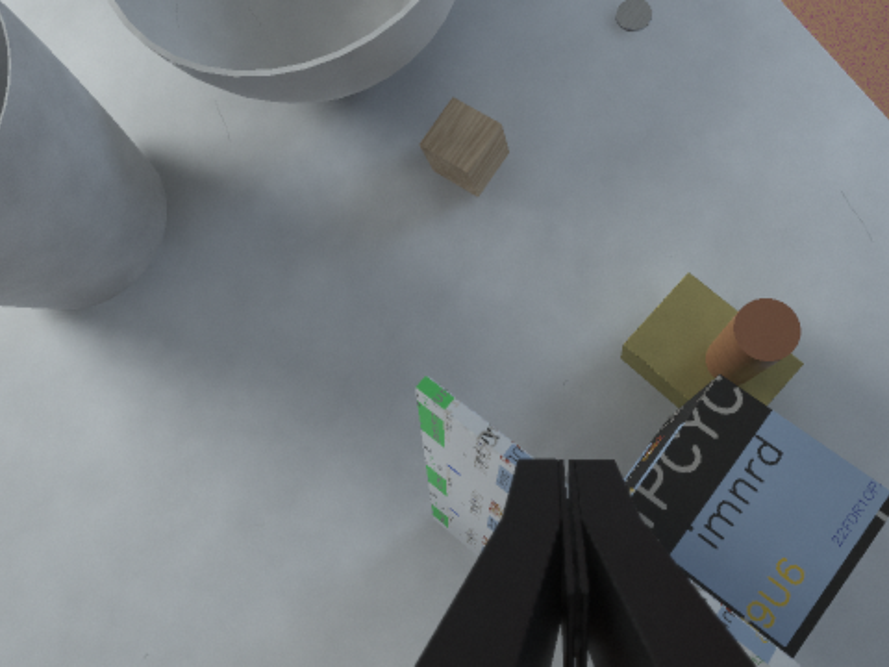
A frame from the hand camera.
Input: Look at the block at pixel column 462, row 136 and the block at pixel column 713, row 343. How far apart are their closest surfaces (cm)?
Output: 11
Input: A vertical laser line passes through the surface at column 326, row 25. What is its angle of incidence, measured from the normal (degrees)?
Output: 0
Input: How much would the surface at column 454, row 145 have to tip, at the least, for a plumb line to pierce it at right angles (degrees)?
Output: 0
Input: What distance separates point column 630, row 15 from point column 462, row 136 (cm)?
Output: 12
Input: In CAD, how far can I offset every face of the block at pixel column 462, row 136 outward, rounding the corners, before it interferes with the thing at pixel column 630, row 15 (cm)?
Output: 9
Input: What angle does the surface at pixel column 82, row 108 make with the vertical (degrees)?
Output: 9
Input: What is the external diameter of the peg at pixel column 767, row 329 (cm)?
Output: 2
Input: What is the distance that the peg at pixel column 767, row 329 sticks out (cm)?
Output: 6
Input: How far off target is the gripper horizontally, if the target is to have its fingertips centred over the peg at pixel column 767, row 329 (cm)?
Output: 8
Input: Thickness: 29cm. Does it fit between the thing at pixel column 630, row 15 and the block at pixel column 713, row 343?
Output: nope
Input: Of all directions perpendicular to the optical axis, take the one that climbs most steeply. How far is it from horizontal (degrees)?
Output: 18
